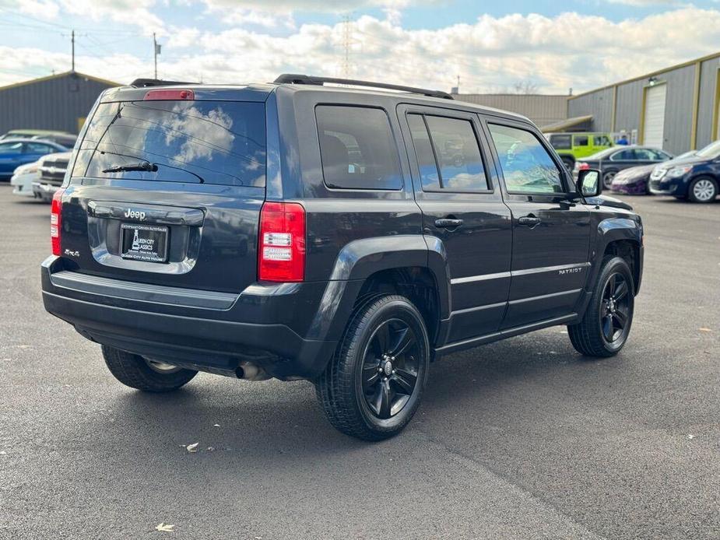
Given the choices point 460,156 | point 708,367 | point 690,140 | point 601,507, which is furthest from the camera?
point 690,140

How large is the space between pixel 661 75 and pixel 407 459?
41.7 metres

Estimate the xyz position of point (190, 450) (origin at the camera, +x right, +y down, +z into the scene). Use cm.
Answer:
(-89, 95, 445)

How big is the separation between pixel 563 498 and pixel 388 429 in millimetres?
1111

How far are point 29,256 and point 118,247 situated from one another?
24.9 feet

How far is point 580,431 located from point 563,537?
145 cm

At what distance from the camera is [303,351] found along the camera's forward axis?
165 inches

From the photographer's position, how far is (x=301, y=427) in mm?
4863

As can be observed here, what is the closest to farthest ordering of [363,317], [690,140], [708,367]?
[363,317] < [708,367] < [690,140]

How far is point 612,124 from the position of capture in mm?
51219

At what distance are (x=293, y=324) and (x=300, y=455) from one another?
77 cm

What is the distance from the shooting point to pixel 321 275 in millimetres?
4184

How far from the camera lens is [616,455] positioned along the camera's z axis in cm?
446

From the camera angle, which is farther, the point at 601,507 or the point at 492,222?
the point at 492,222

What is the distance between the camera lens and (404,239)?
4621 mm

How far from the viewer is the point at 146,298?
423 cm

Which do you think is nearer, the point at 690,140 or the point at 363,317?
the point at 363,317

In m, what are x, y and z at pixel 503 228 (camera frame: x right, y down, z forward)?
(0.91, -0.27, 5.40)

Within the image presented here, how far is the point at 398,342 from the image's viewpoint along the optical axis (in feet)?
15.7

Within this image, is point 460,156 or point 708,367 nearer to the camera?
point 460,156

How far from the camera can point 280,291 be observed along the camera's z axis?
4039 millimetres

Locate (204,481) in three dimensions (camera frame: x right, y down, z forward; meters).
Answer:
(-0.74, 1.01, 4.04)

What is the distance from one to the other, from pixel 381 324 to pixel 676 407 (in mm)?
2116
